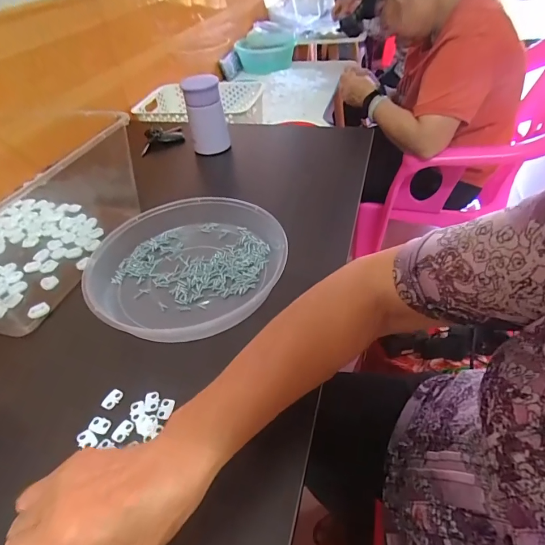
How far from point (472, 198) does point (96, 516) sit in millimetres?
1179

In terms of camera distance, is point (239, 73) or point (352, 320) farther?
point (239, 73)

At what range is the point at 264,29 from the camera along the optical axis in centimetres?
173.9

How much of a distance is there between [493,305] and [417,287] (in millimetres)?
48

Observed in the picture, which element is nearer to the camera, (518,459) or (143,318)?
(518,459)

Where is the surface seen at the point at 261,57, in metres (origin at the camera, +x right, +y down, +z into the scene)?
(-0.045, -0.875, 1.517)

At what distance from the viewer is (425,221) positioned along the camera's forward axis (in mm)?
1129

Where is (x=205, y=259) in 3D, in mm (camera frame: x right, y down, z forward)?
(-87, -17, 485)

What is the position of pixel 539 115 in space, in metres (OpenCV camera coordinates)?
(0.795, -0.467, 1.112)

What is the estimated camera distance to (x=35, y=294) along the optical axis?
1.514ft

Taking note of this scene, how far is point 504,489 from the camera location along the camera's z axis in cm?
24.1

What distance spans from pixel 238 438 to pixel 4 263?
465mm

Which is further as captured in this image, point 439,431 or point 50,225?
point 50,225

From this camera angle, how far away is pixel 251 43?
1.792 m

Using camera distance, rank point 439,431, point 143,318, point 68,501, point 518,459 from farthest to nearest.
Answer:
point 143,318 > point 439,431 > point 518,459 > point 68,501

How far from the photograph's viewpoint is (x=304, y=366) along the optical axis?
28.5 centimetres

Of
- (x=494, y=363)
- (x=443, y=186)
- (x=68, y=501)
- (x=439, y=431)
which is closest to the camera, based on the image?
(x=68, y=501)

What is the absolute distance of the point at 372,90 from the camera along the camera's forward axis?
1.017 metres

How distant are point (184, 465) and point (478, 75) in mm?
1014

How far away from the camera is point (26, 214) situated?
607 millimetres

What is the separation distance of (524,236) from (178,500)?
25.5 centimetres

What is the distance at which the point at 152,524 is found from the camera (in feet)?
0.684

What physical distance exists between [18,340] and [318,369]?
13.34 inches
